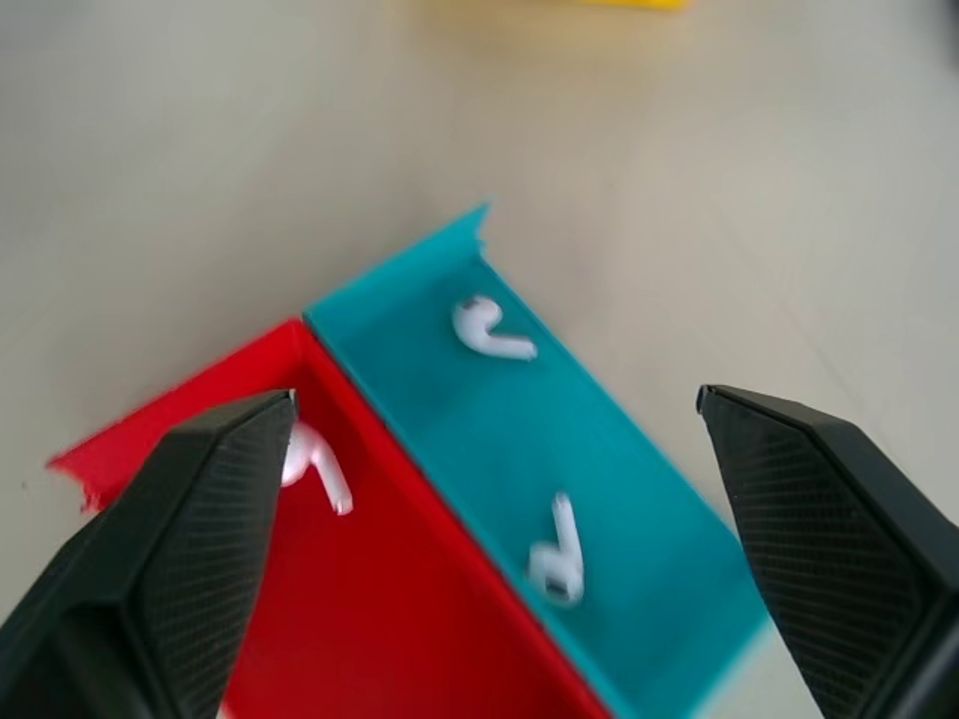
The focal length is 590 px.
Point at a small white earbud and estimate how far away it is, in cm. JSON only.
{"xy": [477, 315], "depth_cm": 20.2}
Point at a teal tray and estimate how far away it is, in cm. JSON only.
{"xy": [504, 433], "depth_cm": 20.4}
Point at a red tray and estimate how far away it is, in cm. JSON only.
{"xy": [447, 628], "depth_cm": 17.7}
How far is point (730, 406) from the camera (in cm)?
9.3
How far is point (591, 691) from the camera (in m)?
0.15
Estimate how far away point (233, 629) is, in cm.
7.5
